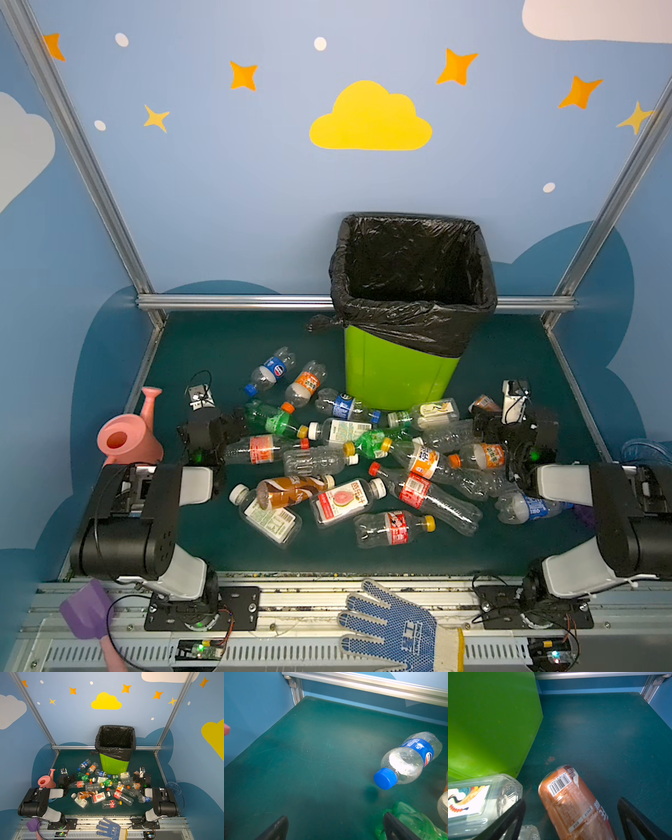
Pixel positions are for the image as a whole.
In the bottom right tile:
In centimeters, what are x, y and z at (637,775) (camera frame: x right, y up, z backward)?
(14.3, -3.4, -16.4)

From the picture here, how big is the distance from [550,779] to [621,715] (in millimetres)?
279

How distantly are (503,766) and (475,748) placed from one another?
0.05 meters

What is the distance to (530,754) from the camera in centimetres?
21.8

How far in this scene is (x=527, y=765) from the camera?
0.20 meters

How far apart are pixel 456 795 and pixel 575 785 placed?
0.441ft

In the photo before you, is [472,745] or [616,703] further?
[616,703]

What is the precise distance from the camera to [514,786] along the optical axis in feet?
0.48

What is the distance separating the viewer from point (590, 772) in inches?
7.09

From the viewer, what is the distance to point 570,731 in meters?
0.24

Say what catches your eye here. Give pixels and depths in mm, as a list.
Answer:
- lime-green bin [482, 723]: 110 mm
- brown-labelled bottle [569, 803]: 102 mm

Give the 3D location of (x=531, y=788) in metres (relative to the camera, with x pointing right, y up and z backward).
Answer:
(-0.050, -0.053, -0.179)

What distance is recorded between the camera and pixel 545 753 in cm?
21.8

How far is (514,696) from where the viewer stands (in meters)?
0.15

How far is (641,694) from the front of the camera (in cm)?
32.6

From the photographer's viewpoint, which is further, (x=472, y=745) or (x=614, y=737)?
(x=614, y=737)

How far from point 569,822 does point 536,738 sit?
0.640 feet

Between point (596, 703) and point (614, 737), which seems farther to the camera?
point (596, 703)
